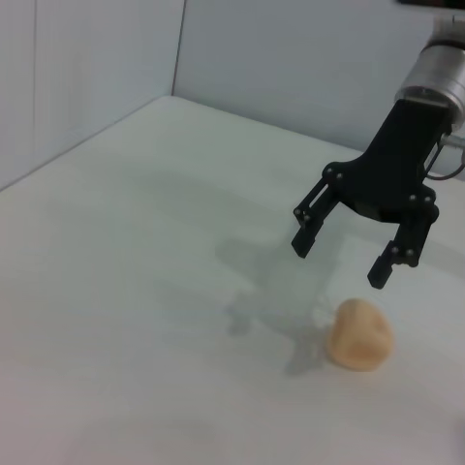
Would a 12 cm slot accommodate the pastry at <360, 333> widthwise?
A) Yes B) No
A
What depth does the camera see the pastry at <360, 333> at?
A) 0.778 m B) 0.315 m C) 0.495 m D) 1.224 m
C
